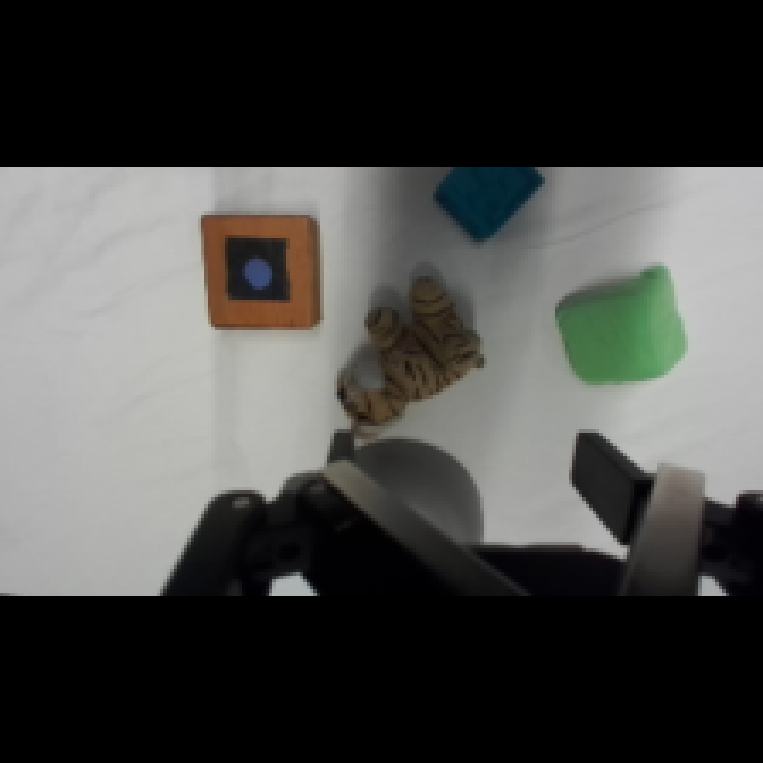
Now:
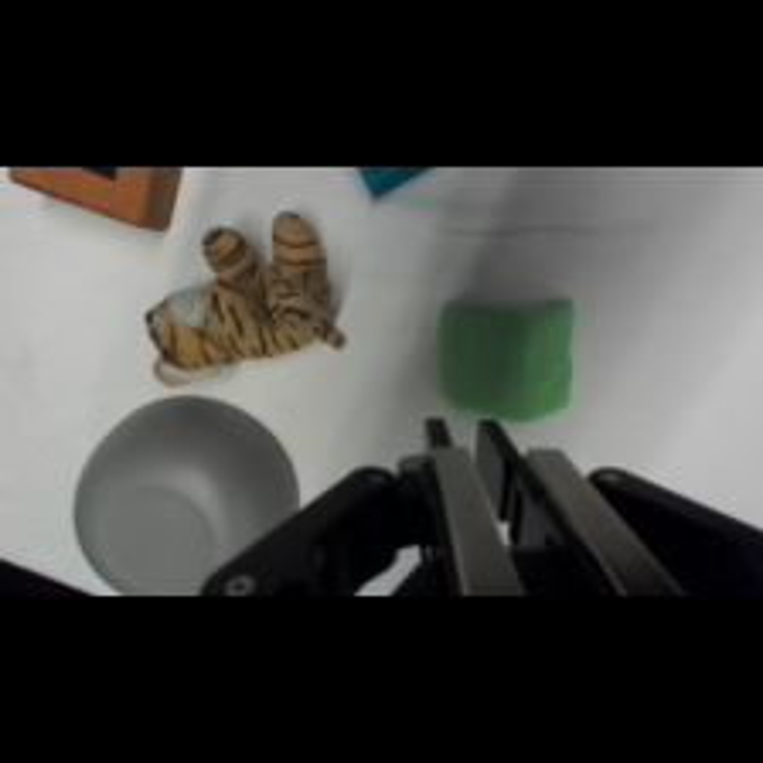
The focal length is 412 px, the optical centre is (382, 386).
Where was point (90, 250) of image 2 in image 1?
[267, 357]
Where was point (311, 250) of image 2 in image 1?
[445, 299]
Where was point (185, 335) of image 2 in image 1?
[376, 398]
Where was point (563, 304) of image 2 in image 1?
[660, 271]
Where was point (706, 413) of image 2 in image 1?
out of view
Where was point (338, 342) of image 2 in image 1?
[480, 362]
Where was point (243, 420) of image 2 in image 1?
[421, 450]
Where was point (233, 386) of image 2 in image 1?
[403, 426]
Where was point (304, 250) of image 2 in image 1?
[441, 301]
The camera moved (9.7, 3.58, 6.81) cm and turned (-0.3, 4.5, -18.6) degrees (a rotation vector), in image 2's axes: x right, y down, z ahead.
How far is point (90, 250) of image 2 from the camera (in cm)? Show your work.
In image 1: (267, 357)
Lens distortion: small
Corrected for the turn = (267, 357) rotated by (0.3, -4.5, 18.6) degrees = (248, 313)
Shift in x = 248 − 90 = 158 px
Pixels from centre = 248 − 382 = -134 px
Depth = (focal length × move right − pixels from centre × move ahead) ÷ shift = (412 × 9.7 − (-134) × 6.81) ÷ 158 = (3996.4 − (-912.54)) ÷ 158 = 4908.94 ÷ 158 = 31.1 cm
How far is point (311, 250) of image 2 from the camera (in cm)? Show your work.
In image 1: (445, 299)
Lens distortion: small
Corrected for the turn = (445, 299) rotated by (0.3, -4.5, 18.6) degrees = (437, 317)
Shift in x = 437 − 311 = 126 px
Pixels from centre = 437 − 382 = 55 px
Depth = (focal length × move right − pixels from centre × move ahead) ÷ shift = (412 × 9.7 − 55 × 6.81) ÷ 126 = (3996.4 − 374.55) ÷ 126 = 3621.85 ÷ 126 = 28.7 cm
